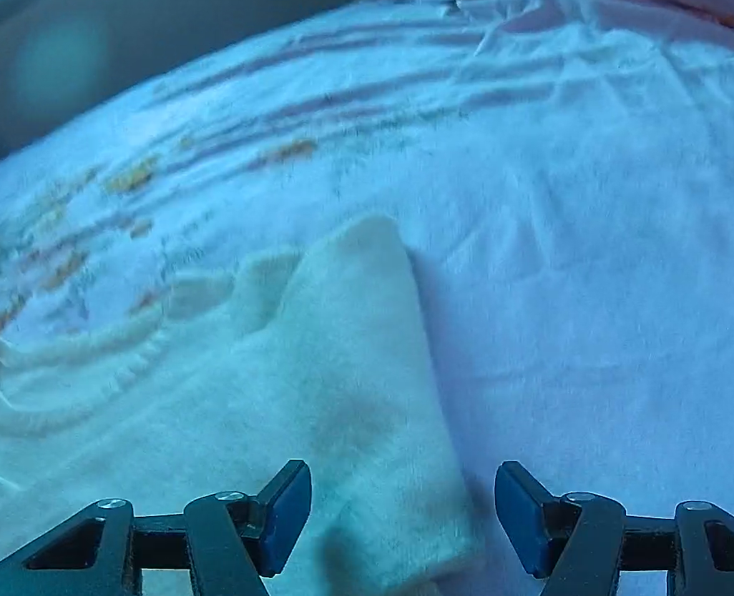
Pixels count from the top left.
Q: how far is it point <403, 559> to point <380, 484>
Report lengths in centimeters. A rough figure will do. Answer in JSON.
A: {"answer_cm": 3}
Q: Who's closer to the camera, point <150, 229> or point <356, 346>? Answer in JSON.
A: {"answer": "point <356, 346>"}
Q: I need to know which is nearer the camera, point <403, 559> or point <380, 484>. Answer in JSON.
A: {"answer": "point <403, 559>"}
